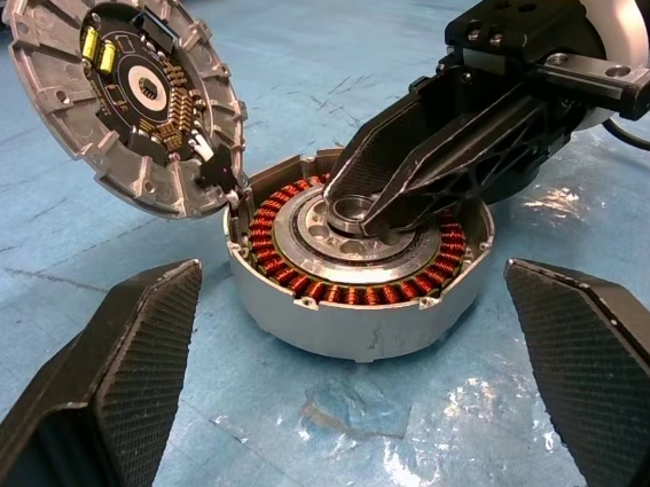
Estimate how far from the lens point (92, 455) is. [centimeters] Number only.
6.0

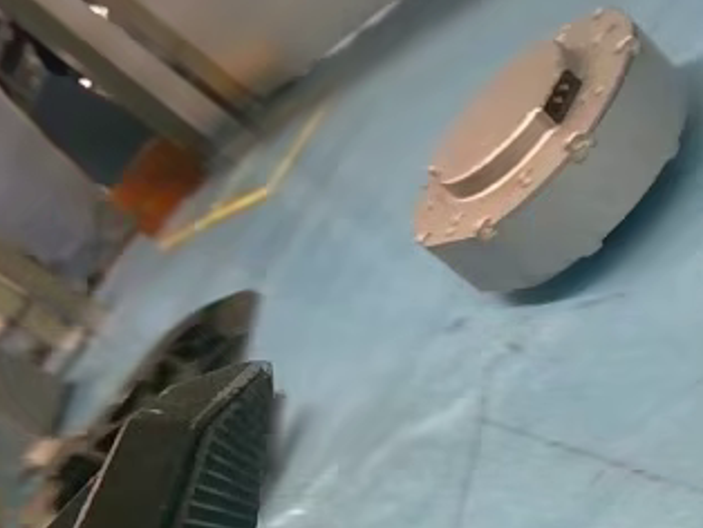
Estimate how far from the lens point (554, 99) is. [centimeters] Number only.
25.1

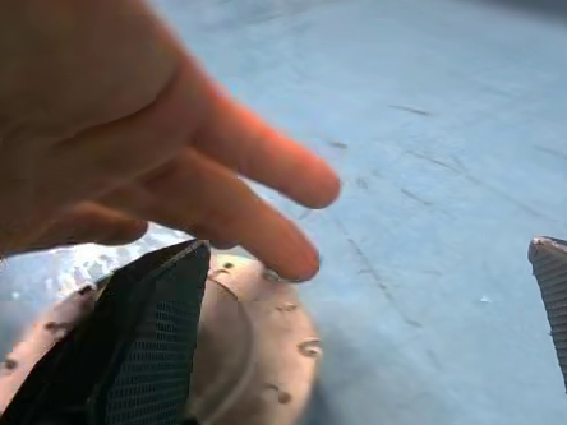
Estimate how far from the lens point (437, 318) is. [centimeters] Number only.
19.4

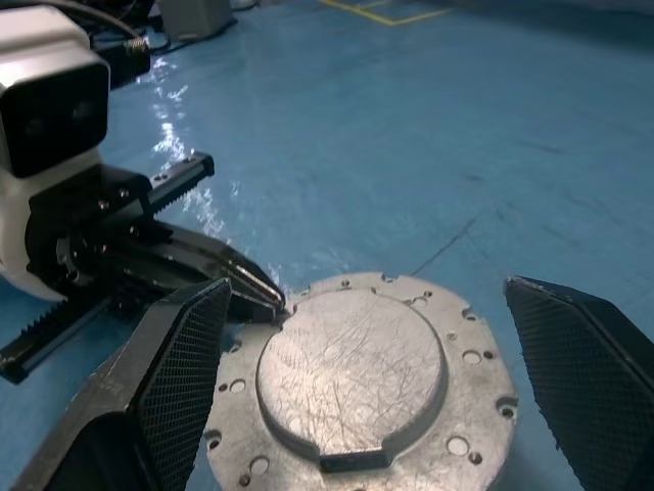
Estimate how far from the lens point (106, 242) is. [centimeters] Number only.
15.6

